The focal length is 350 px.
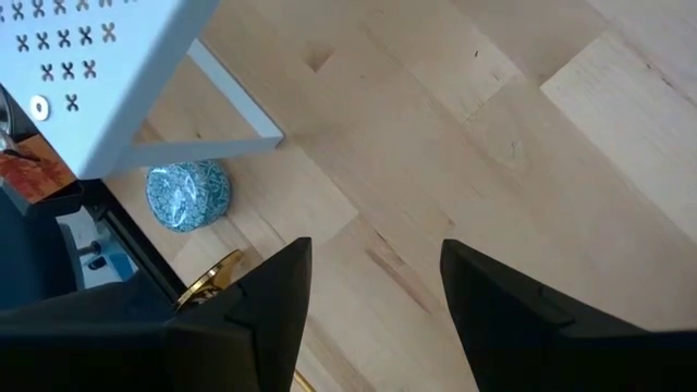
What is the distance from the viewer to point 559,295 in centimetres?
7.0

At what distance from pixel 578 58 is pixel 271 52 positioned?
20.4 cm

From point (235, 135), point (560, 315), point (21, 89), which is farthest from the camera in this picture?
point (235, 135)

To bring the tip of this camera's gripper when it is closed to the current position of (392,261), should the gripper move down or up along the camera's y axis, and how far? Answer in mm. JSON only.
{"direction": "down", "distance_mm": 31}

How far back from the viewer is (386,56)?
0.788 ft

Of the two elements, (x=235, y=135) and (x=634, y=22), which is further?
(x=235, y=135)

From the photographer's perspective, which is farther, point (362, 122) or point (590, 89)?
point (362, 122)

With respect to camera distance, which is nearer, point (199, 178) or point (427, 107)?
point (427, 107)

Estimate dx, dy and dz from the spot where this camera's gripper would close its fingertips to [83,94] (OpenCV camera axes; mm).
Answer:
(-106, -55, 18)

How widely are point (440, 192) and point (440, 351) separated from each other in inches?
4.70

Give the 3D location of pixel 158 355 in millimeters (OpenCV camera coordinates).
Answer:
(-18, 16, 34)

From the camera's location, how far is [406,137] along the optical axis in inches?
9.62

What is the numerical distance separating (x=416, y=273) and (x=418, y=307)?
2.7 cm

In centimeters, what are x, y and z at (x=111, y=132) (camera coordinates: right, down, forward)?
(-8.6, -2.3, 12.9)

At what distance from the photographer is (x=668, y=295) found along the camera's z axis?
0.678 feet

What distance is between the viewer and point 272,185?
0.938ft

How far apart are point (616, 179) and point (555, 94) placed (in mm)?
62

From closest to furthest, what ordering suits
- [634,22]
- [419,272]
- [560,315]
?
[560,315], [634,22], [419,272]

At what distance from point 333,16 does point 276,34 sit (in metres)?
0.05

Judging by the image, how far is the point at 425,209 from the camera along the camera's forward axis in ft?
0.82

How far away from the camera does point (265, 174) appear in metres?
0.29

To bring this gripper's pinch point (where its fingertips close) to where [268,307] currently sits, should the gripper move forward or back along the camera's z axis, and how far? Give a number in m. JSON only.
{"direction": "back", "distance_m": 0.044}

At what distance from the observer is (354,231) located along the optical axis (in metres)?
0.27

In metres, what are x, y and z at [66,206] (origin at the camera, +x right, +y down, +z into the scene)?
(-0.263, 0.011, 0.329)

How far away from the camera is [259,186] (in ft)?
0.95

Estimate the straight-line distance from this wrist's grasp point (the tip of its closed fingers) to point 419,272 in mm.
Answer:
159

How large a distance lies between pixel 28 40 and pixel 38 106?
2.4 cm
